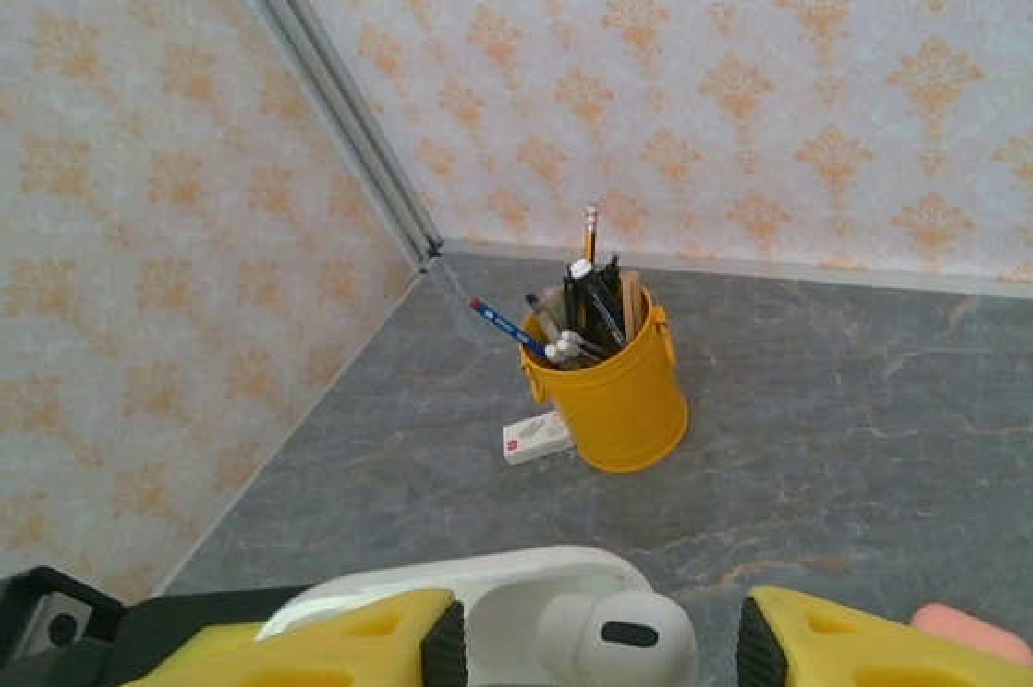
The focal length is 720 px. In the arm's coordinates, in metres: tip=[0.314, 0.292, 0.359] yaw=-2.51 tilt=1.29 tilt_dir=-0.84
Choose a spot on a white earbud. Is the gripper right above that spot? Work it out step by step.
White earbud: at (621, 649)
Spot straight below the gripper: (624, 653)
Gap right in the image: about -0.001 m
Gap up in the image: about 0.001 m
Image right, in the arm's axes = (cos(yaw), sin(yaw)) = (cos(-2.51), sin(-2.51)) = (-0.807, -0.590)
Image up, in the arm's axes = (-sin(yaw), cos(yaw)) = (0.590, -0.807)
Move = gap right * image right + gap up * image up = -0.001 * (-0.807, -0.590) + 0.001 * (0.590, -0.807) = (0.001, 0.000) m
New position = tip + move = (0.314, 0.292) + (0.001, 0.000) = (0.315, 0.292) m
Length of the move = sqrt(0.001^2 + 0.000^2) = 0.001 m
Lined up (within 0.02 m)? 0.001 < 0.02, so yes
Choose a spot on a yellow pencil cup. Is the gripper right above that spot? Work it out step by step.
Yellow pencil cup: at (621, 409)
Spot straight below the gripper: (624, 653)
Gap right in the image: about -0.073 m
Gap up in the image: about 0.289 m
Image right, in the arm's axes = (cos(yaw), sin(yaw)) = (cos(-2.51), sin(-2.51)) = (-0.807, -0.590)
Image up, in the arm's axes = (-sin(yaw), cos(yaw)) = (0.590, -0.807)
Move = gap right * image right + gap up * image up = -0.073 * (-0.807, -0.590) + 0.289 * (0.590, -0.807) = (0.229, -0.190) m
New position = tip + move = (0.314, 0.292) + (0.229, -0.190) = (0.543, 0.102) m
Length of the move = sqrt(0.229^2 + (-0.190)^2) = 0.298 m
Lined up (within 0.02 m)? 0.298 >= 0.02, so no
